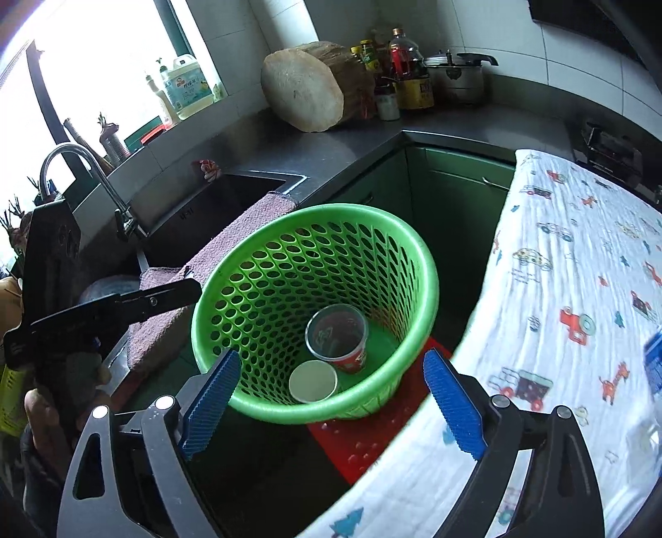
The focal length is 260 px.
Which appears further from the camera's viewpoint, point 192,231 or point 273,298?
point 192,231

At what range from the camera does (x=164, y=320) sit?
1.058 feet

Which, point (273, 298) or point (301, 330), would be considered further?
point (301, 330)

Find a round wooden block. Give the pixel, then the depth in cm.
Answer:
[304, 89], 56.8 cm

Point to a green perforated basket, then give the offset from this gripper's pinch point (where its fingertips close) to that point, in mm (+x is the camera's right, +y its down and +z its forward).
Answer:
(413, 248), offset (83, -70, 115)

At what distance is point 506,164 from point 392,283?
1.352ft

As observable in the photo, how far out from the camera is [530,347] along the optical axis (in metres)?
0.155

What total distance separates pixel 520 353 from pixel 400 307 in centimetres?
20.1

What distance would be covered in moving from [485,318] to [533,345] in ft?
0.171

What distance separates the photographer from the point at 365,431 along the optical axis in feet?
1.167

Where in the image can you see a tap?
(95, 174)

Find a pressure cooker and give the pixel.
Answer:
(459, 78)

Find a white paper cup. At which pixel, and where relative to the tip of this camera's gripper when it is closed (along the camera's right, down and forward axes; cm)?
(313, 380), offset (-2.5, 10.3, 21.2)

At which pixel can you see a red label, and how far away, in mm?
[337,333], 390 mm

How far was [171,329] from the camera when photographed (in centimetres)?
31.8

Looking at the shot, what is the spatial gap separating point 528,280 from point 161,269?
616 millimetres

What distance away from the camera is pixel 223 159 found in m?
0.733

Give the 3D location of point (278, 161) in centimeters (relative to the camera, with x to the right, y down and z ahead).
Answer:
(-13.5, -31.3, 60.1)

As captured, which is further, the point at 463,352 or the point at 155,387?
the point at 155,387

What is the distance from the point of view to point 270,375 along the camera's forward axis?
0.348 meters

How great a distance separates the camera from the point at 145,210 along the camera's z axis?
61.3cm

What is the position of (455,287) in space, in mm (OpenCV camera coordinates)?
(441, 19, 823)

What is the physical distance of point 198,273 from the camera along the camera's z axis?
370 millimetres
